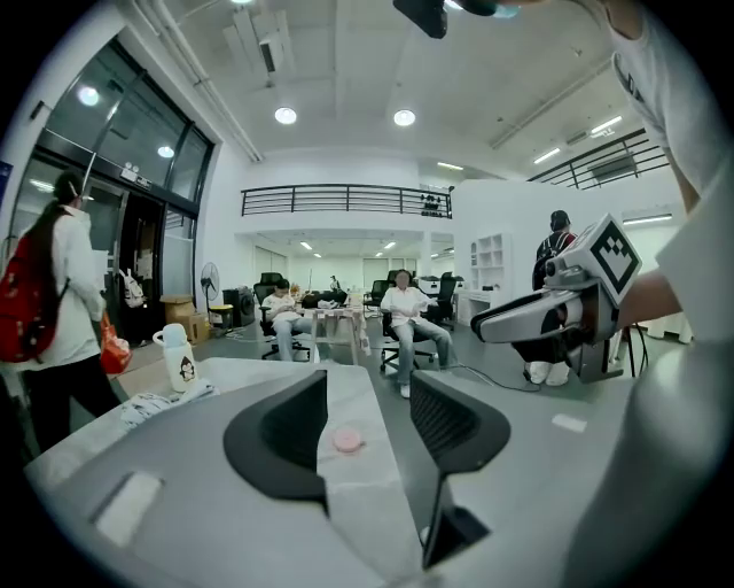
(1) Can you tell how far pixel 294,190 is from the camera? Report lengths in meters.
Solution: I'd estimate 4.09 meters.
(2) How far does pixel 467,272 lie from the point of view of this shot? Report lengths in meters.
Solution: The depth is 3.95 meters.
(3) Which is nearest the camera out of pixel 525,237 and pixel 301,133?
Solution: Pixel 525,237 sits closer.
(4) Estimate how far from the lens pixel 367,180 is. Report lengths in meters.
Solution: I'd say 4.37 meters.
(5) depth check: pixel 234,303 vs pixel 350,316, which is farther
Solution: Pixel 234,303, I'd say.
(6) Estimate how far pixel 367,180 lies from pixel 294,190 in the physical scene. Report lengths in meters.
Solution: approx 2.02 meters
